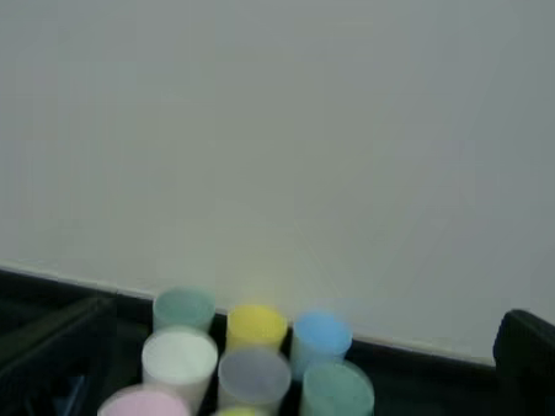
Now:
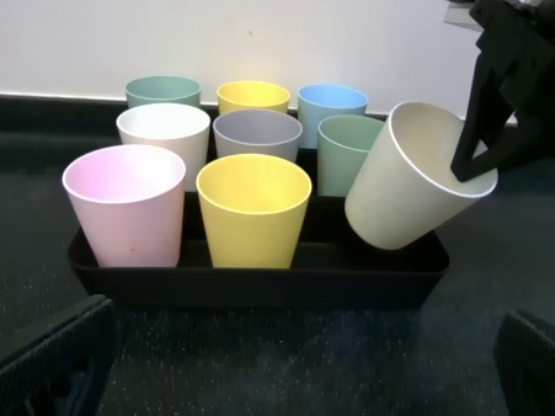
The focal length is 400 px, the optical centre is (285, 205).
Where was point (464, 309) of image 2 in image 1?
out of view
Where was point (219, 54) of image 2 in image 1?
[234, 279]
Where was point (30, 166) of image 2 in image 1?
hidden
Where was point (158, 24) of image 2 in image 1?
[189, 251]
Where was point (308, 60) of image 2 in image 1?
[306, 293]
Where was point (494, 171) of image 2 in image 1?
out of view
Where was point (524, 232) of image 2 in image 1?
out of view
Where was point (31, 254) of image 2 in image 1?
out of view
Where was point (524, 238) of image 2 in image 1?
out of view
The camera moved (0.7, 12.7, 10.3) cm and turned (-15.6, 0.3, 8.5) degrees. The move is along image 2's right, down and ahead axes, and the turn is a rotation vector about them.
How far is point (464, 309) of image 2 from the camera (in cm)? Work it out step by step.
Same point in image 1: out of view, so can't triangulate
Depth by eye ≈ 29.6 cm
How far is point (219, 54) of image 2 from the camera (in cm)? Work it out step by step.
Same point in image 1: (234, 279)
Lens distortion: small
With the camera's turn undone = (234, 279) rotated by (15.6, -0.3, -8.5) degrees = (236, 176)
Shift in y = 176 − 54 = 122 px
Pixels from centre = 176 − 205 = -29 px
Depth = (focal length × move down − pixels from centre × move ahead) / shift = (400 × 12.7 − (-29) × 10.3) / 122 = (5080 − (-298.7)) / 122 = 5378.7 / 122 = 44.1 cm
